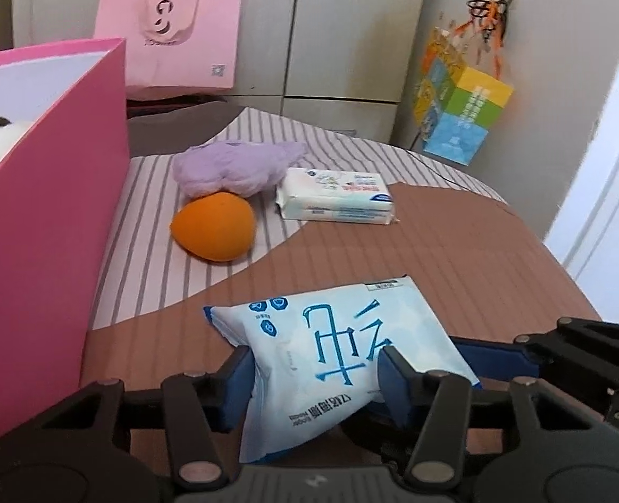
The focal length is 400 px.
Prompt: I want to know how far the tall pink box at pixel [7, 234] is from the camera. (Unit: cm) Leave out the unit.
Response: 9.2

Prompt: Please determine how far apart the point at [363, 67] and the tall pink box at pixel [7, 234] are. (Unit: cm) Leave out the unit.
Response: 105.3

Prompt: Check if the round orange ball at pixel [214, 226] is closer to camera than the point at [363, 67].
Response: Yes

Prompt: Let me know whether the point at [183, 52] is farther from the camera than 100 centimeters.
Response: No

